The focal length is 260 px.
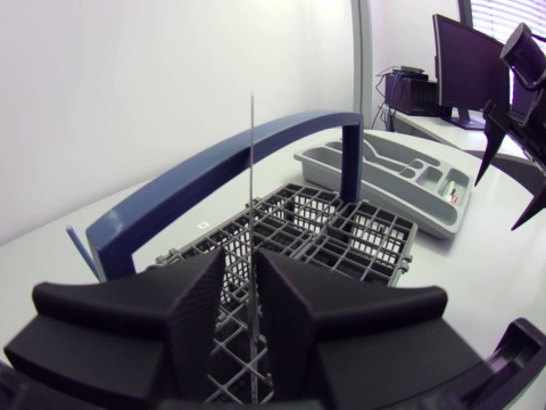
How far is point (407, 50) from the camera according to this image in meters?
1.58

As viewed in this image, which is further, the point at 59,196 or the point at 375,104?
the point at 375,104

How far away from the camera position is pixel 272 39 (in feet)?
2.46

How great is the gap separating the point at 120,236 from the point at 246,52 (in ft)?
2.59

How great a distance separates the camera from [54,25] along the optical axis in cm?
27.7

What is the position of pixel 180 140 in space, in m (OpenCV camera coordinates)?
(-0.244, -0.170, 0.638)

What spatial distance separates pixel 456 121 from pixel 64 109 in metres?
1.63

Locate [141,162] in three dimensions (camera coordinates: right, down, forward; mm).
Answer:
(-323, -103, 572)

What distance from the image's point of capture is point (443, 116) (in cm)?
117.1

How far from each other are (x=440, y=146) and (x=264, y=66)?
679 mm

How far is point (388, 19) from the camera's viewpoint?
154.1 cm

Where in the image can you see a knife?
[250,195]

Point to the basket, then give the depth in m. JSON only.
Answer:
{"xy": [342, 232], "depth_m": 0.206}

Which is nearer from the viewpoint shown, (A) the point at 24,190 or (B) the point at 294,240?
(B) the point at 294,240

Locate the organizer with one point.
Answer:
(399,171)

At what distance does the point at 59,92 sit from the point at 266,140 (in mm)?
533

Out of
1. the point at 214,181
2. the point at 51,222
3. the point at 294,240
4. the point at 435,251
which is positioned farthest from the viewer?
the point at 51,222

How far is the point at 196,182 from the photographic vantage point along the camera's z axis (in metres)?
0.08

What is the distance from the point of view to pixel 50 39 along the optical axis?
0.938 ft

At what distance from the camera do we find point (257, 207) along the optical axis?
0.24 metres
